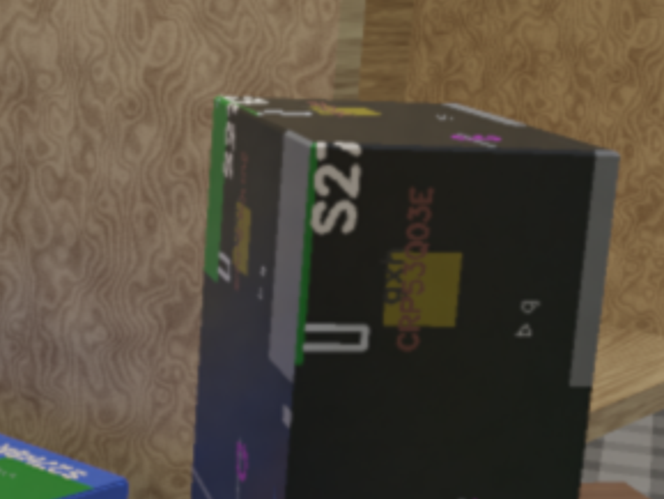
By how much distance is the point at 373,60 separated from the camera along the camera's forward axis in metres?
0.939

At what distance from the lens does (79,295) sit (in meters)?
0.597

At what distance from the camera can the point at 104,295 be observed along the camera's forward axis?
590 mm

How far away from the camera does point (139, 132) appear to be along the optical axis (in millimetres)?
572

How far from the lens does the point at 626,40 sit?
89.7 cm

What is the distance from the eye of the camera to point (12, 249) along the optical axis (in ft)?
2.013

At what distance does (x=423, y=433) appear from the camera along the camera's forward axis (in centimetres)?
31.4

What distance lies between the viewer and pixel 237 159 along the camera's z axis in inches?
14.01

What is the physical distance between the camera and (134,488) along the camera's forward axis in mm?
592
